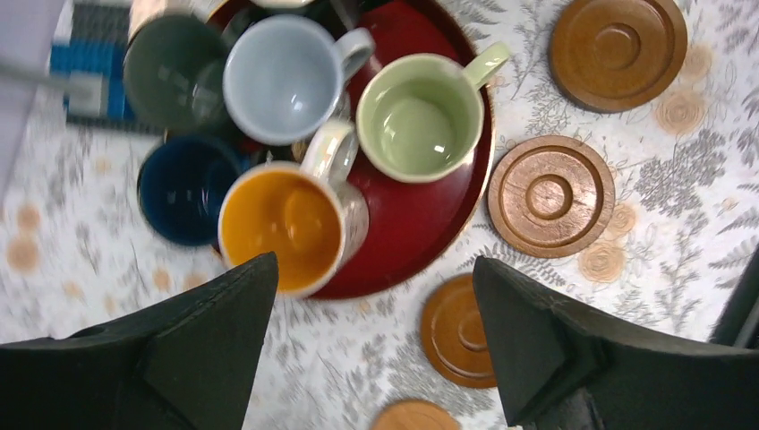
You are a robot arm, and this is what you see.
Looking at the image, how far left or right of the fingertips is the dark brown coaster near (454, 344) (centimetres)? 7.0 cm to the right
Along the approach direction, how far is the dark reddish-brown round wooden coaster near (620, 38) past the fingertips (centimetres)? 25.0 cm
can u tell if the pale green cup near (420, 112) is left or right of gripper right
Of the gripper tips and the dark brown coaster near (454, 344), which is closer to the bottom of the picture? the dark brown coaster near (454, 344)
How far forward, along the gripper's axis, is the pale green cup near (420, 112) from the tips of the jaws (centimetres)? 21.8 cm
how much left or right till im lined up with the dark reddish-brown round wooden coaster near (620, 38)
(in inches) 8.2 in to the right
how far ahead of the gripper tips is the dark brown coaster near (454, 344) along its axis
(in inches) 2.4 in
